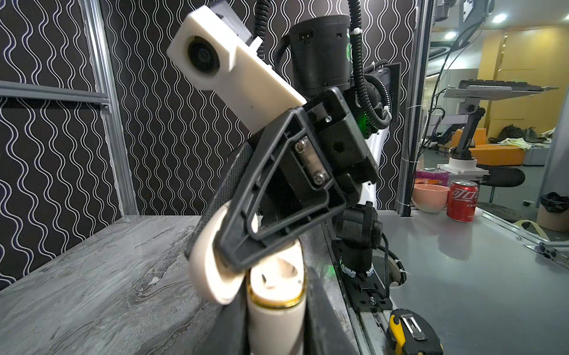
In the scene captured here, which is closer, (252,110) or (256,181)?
(256,181)

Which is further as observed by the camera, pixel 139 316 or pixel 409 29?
pixel 409 29

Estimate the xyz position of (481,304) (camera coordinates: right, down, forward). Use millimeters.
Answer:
(364, 235, 360)

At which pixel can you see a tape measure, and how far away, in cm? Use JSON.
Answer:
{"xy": [412, 335], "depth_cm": 27.4}

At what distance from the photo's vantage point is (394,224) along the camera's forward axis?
631 millimetres

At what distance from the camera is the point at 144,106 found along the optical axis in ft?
2.318

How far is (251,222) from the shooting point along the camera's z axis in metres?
0.084

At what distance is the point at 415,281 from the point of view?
41.3cm

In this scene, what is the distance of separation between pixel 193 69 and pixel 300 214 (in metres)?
0.104

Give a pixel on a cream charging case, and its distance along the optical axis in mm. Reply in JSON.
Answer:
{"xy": [277, 277], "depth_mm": 71}

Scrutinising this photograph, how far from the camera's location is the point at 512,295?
1.241 feet

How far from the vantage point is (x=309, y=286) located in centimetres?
7.5

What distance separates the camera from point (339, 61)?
176mm

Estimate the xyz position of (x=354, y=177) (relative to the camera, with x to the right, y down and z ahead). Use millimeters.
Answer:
(48, 7, 128)

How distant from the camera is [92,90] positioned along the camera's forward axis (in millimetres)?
657

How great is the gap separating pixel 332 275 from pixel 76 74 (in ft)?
2.961

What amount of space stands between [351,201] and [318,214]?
27 millimetres

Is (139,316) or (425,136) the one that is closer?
(139,316)

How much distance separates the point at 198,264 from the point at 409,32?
2.583 feet
